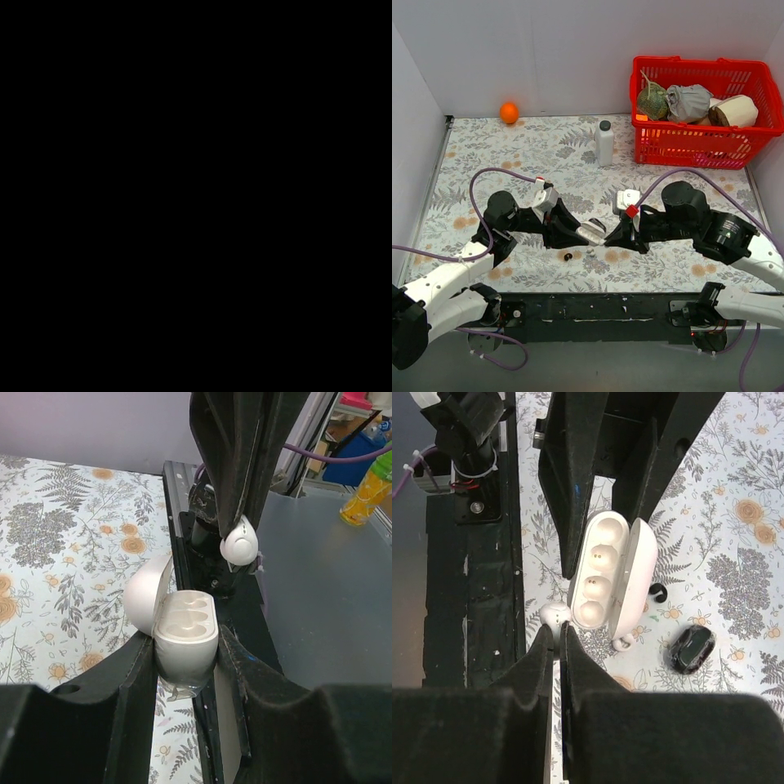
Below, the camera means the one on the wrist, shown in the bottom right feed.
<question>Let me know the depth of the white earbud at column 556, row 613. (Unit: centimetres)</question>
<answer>Around 14.7 cm.</answer>
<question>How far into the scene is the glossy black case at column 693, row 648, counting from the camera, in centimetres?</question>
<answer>Somewhere near 38.3 cm.</answer>
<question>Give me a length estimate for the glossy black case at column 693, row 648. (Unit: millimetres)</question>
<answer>Probably 67 mm.</answer>
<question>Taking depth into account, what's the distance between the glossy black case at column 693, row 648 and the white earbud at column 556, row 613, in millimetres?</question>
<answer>Around 291 mm.</answer>
